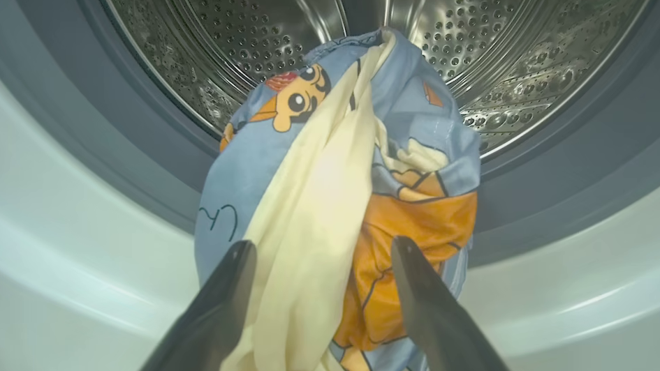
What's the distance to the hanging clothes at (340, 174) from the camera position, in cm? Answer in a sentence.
The distance from the camera to the hanging clothes at (340, 174) is 13.2cm.

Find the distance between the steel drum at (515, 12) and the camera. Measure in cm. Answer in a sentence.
The steel drum at (515, 12) is at a depth of 39.9cm.

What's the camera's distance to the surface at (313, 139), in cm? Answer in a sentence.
The camera is separated from the surface at (313, 139) by 13.5cm.

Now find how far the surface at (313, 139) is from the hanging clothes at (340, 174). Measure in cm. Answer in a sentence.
The distance separating the hanging clothes at (340, 174) and the surface at (313, 139) is roughly 1.8cm.

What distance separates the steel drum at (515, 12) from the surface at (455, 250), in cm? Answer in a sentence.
As the crow flies, the steel drum at (515, 12) to the surface at (455, 250) is 38.8cm.

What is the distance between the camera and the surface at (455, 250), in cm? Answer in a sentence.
Judging by eye, the surface at (455, 250) is 14.1cm from the camera.

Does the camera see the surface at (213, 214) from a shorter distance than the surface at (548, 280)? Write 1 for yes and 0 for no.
1

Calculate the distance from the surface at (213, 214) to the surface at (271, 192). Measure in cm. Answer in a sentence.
distance from the surface at (213, 214) to the surface at (271, 192) is roughly 3.5cm

